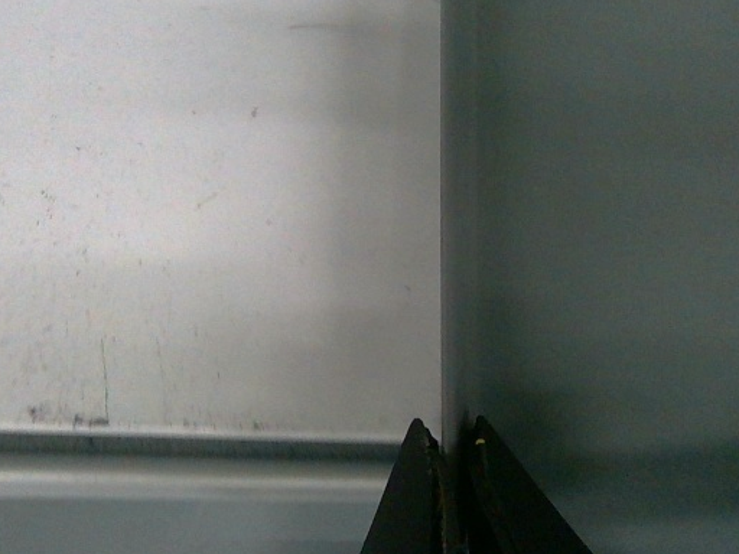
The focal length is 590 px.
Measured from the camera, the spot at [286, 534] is 108 mm away.
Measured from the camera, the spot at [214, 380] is 107 mm away.
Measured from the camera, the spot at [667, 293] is 107 mm away.
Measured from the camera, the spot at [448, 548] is 70 mm away.
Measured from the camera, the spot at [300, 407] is 107 mm away.
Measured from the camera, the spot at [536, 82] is 116 mm away.
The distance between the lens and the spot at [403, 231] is 113 mm.
